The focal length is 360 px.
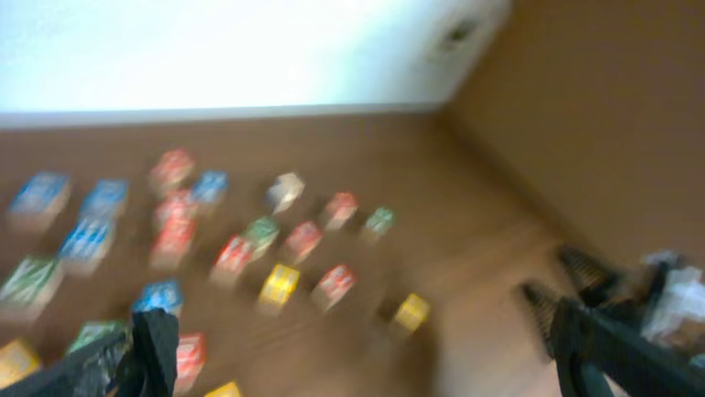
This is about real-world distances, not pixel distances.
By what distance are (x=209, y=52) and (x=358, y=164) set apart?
1.083 ft

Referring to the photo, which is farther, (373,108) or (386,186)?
(373,108)

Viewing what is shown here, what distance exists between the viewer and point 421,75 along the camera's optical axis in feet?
3.050

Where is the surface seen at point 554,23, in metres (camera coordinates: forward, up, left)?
(0.841, 0.417, -0.478)

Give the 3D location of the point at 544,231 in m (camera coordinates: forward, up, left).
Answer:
(0.852, -0.076, -0.458)

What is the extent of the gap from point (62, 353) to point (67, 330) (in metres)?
0.022

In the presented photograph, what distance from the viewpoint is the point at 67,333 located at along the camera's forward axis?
33.6 cm

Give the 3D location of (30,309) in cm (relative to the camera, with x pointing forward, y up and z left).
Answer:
(33.5, -10.4, 30.5)

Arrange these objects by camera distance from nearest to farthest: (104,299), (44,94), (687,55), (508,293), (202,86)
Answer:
(104,299) < (44,94) < (202,86) < (508,293) < (687,55)

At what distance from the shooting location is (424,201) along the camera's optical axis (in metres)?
0.730

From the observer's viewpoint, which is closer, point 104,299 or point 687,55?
point 104,299

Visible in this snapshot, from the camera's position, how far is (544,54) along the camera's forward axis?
0.870 m

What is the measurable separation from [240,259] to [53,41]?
0.346 metres

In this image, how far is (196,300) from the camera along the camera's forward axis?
0.407 metres

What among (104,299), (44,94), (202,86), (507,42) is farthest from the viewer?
(507,42)

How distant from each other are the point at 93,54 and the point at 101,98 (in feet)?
0.227

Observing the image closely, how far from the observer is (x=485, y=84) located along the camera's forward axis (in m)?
1.002

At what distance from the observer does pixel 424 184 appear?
774mm

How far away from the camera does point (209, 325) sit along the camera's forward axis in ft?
1.294

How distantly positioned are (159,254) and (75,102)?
0.855 feet

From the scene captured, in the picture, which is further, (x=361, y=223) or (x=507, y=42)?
(x=507, y=42)

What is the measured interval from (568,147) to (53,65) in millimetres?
1000

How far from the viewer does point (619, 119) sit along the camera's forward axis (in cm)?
78.3
